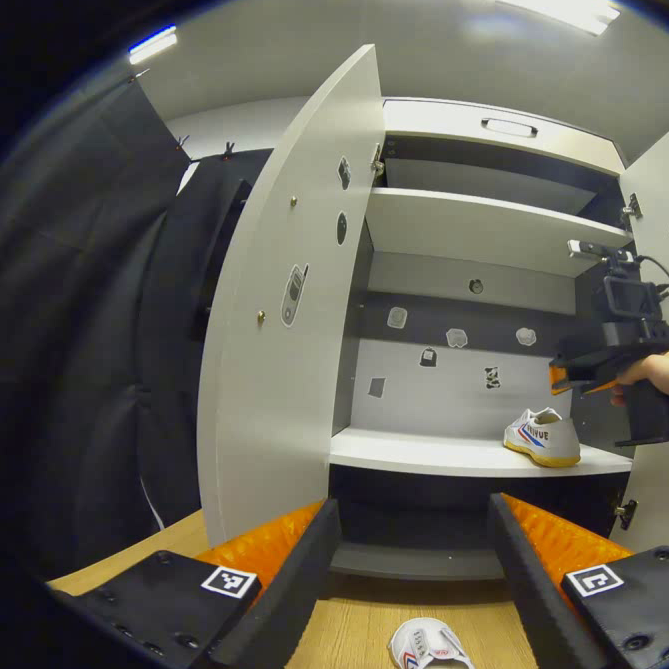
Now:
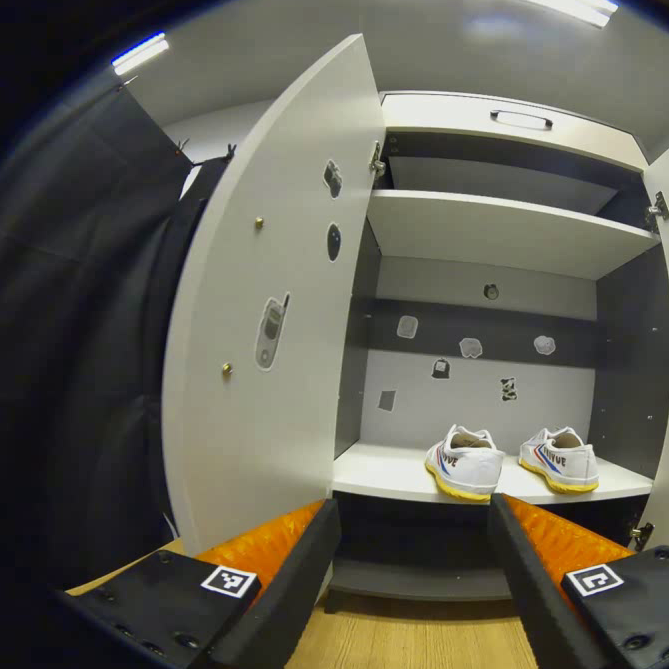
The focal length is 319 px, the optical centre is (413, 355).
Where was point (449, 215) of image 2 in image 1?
[440, 213]
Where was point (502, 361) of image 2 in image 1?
[485, 351]
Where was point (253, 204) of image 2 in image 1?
[290, 185]
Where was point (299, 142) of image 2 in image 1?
[323, 138]
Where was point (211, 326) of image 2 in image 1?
[255, 277]
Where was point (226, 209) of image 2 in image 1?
[273, 185]
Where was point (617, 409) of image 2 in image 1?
[595, 396]
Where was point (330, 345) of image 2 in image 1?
[333, 321]
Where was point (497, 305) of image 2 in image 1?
[482, 299]
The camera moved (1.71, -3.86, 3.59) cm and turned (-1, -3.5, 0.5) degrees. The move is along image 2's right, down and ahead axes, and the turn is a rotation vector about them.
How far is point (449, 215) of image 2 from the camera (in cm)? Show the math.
Same point in image 1: (440, 213)
Lens distortion: too large to triangulate
Depth: about 45.8 cm
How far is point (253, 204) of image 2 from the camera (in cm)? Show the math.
Same point in image 1: (290, 185)
Lens distortion: too large to triangulate
Depth: about 15.0 cm
